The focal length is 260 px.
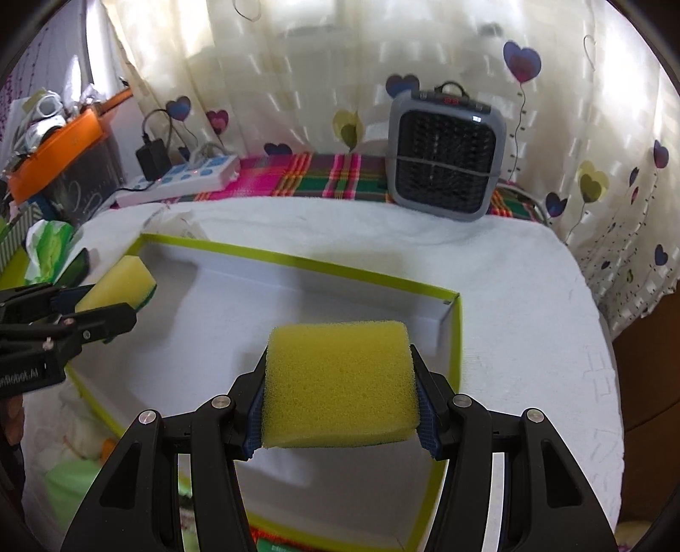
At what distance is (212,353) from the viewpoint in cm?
15.9

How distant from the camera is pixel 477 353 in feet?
0.519

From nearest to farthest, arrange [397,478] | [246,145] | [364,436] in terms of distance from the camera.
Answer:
[364,436]
[397,478]
[246,145]

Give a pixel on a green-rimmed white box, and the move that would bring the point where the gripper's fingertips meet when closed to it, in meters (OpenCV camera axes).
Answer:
(298, 261), offset (-0.027, -0.051, 0.040)

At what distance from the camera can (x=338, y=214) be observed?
0.266 metres

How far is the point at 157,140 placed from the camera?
307 mm

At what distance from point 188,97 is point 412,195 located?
0.370 metres

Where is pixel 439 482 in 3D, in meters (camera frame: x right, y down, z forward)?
(0.045, 0.088, 0.086)

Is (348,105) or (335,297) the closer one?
(335,297)

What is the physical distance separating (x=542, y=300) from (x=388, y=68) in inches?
12.44

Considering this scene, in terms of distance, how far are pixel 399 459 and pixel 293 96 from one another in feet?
1.380

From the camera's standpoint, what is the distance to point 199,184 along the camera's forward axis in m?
0.320

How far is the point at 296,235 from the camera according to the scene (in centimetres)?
24.5

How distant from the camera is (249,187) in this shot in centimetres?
32.7

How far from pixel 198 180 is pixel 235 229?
5.71 inches

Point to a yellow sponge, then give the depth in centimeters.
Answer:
(338,384), 9.0 centimeters

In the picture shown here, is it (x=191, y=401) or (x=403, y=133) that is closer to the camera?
(x=191, y=401)

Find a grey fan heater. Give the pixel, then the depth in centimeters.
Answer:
(446,155), 21.1 centimeters

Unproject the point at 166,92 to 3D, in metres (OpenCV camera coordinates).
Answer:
(-0.269, -0.301, 0.258)

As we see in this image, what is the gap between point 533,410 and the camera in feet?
0.199
